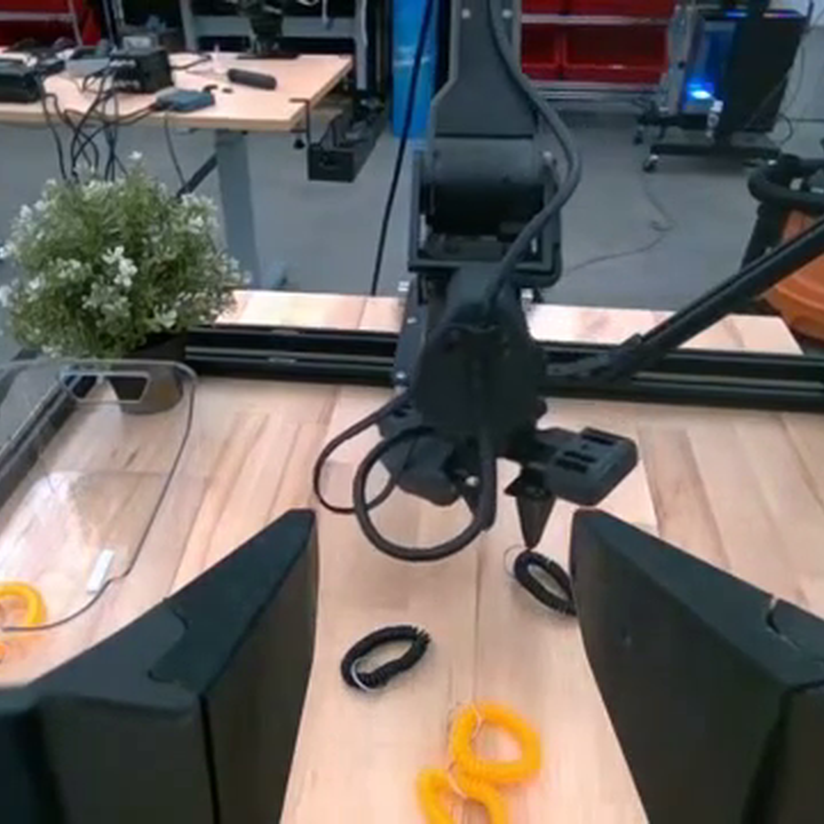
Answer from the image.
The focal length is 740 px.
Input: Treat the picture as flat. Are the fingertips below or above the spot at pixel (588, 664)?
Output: The fingertips appear above the spot at pixel (588, 664) in the picture.
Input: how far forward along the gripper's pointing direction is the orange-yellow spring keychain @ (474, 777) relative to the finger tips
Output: Close to 22.4 cm.
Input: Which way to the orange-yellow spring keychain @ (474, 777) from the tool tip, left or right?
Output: That's right.
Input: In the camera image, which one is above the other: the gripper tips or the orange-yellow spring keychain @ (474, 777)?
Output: In the camera image, the gripper tips are above the orange-yellow spring keychain @ (474, 777).
